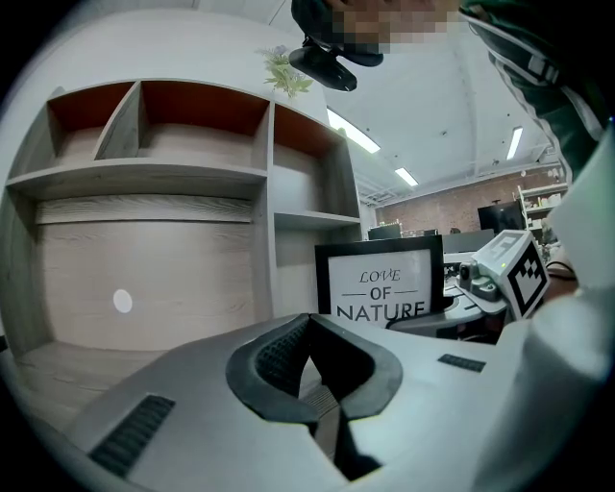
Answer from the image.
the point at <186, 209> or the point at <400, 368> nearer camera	The point at <400, 368>
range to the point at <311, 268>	45.2 centimetres
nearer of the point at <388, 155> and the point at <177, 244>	The point at <177, 244>
